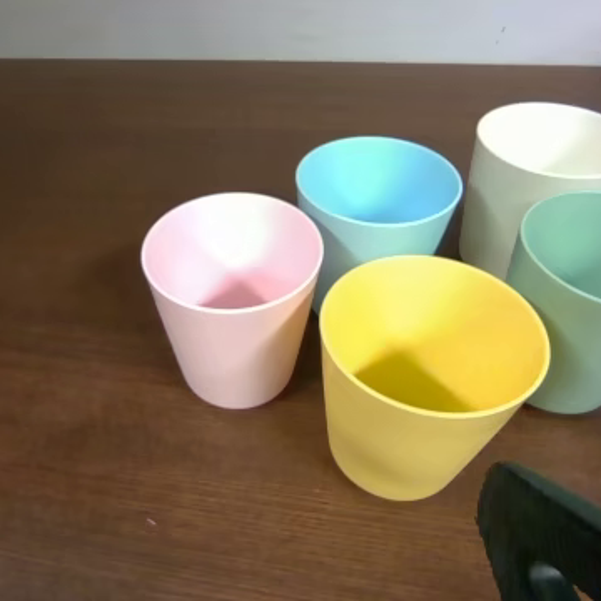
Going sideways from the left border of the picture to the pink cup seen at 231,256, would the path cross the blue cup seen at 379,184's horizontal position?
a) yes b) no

b

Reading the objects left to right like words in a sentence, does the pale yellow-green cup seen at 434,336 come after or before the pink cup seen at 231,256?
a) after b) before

a

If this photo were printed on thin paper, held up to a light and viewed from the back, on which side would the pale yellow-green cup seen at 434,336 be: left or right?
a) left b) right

a

